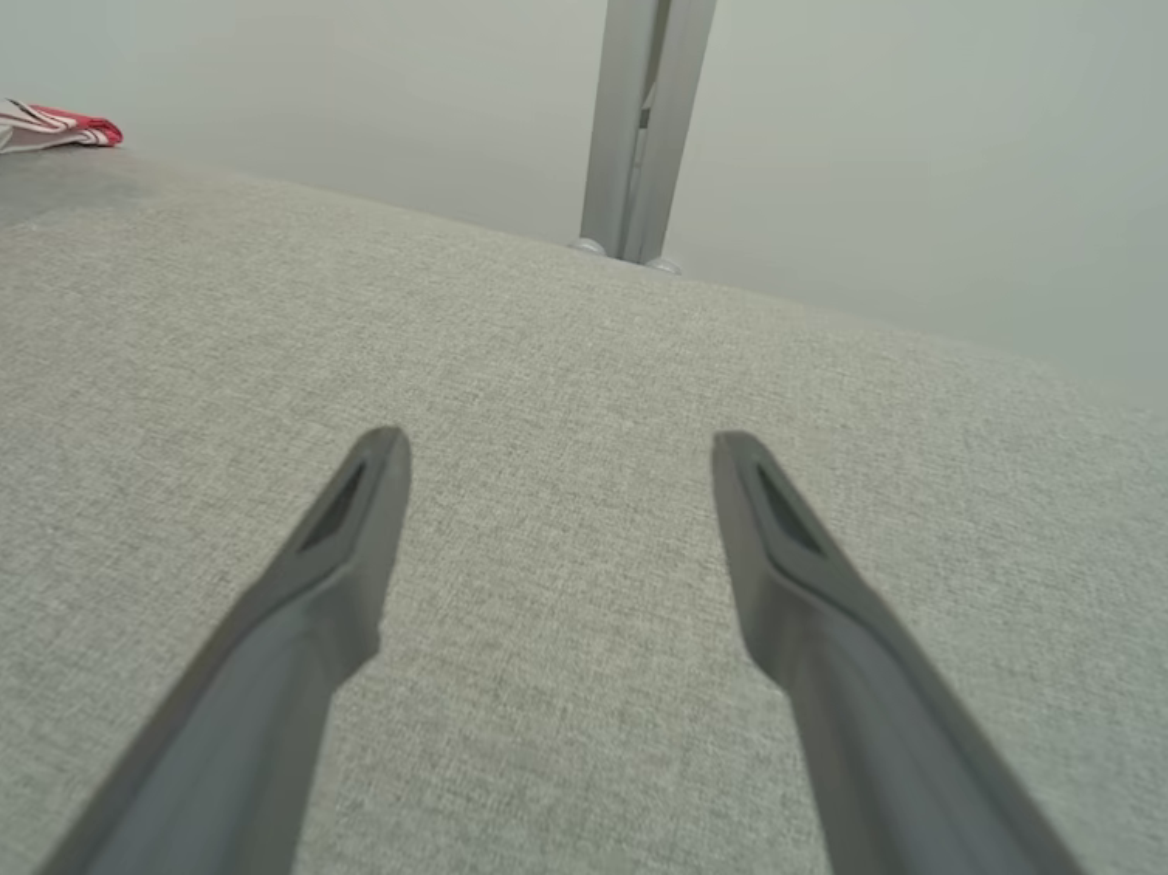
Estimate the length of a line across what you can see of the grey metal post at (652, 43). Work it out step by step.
Real size ≈ 7.7 cm
Endpoints: (603, 37), (705, 50)
Apparent size = sqrt((705 - 603)^2 + (50 - 37)^2) = 103 px
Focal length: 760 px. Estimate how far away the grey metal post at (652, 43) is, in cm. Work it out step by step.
Depth = focal length * real size / apparent size = 760 * 7.7 / 103 = 56.8 cm
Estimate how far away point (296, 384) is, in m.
0.24
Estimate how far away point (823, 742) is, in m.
0.07
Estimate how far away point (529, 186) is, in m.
0.67
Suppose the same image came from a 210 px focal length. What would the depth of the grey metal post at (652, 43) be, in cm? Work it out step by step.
Depth = focal length * real size / apparent size = 210 * 7.7 / 103 = 15.7 cm
